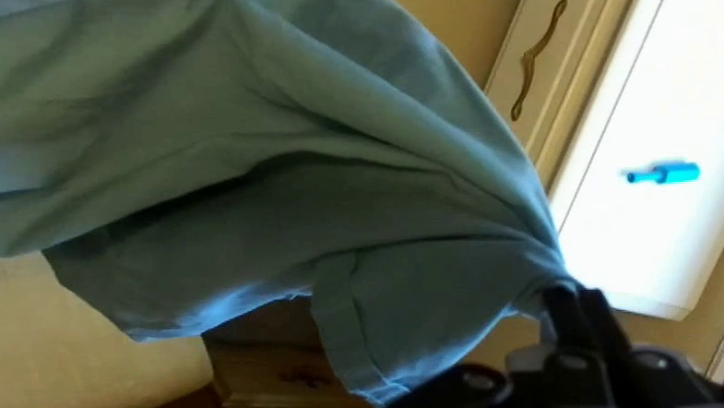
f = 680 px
<question>Between point (678, 140) and point (619, 208), how far is it (millimeters)?</question>
<answer>About 107 mm.</answer>
<question>Depth of point (619, 208) from the viewer (millimeters)?</question>
<answer>About 728 mm.</answer>
<question>What is the distance between the camera and point (435, 13) (millimeters)?</question>
<answer>About 1174 mm.</answer>
<question>please estimate depth for point (678, 140)
Give it in millimeters.</question>
<answer>About 738 mm.</answer>
<question>Depth to point (713, 78), please. Give it in millimeters.</question>
<answer>About 730 mm.</answer>
<question>How far from the camera would you say point (637, 139) is (millimeters)?</question>
<answer>About 705 mm.</answer>
